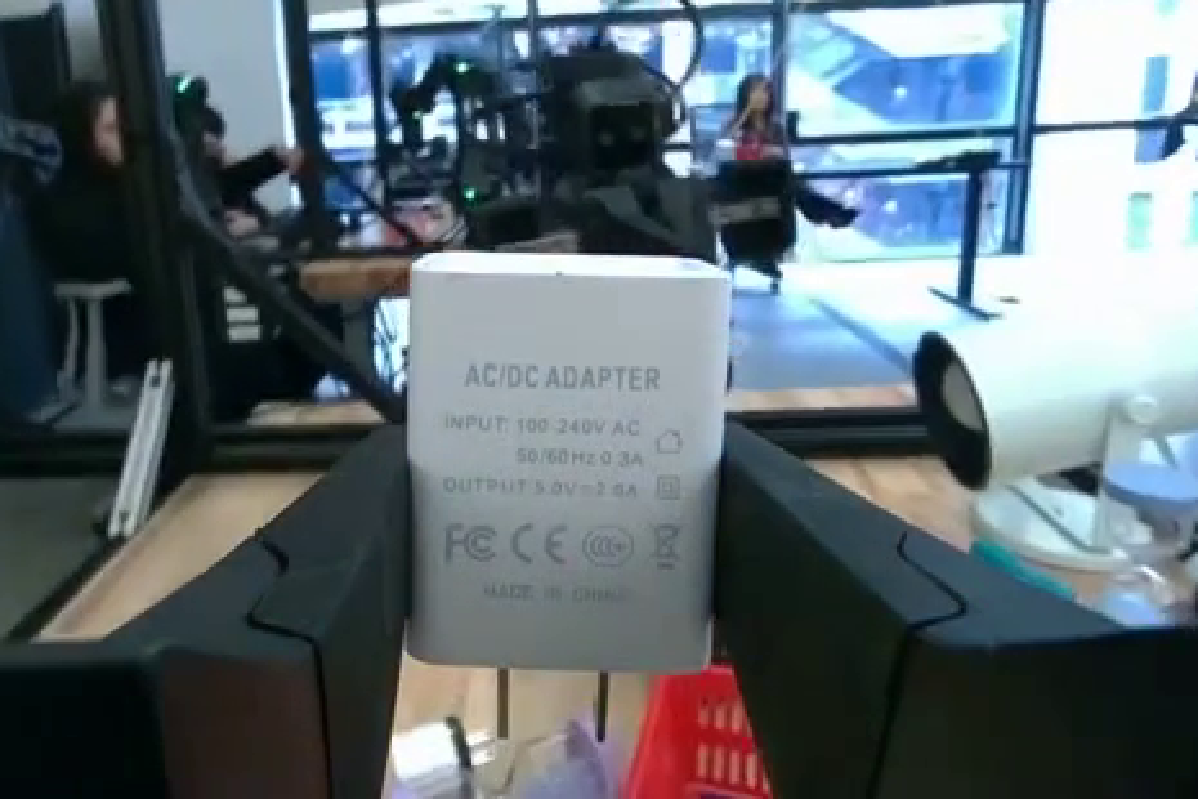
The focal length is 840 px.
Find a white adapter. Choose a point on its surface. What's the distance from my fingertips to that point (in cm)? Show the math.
Where the fingertips would meet: pixel (571, 471), depth ≈ 10.9 cm
White adapter: pixel (565, 344), depth ≈ 9.2 cm
Forward = object depth - fingertip depth = 9.2 - 10.9 = -1.7 cm
Right of the fingertips ≈ -0.2 cm
Down from the fingertips ≈ -1.7 cm
Total distance = sqrt(forward^2 + right^2 + down^2) = sqrt((-1.7)^2 + (-0.2)^2 + (-1.7)^2) = 2.4 cm
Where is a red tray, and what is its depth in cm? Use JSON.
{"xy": [696, 761], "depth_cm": 36.5}
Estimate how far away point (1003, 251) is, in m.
4.26
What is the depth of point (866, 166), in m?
4.22
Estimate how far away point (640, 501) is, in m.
0.09
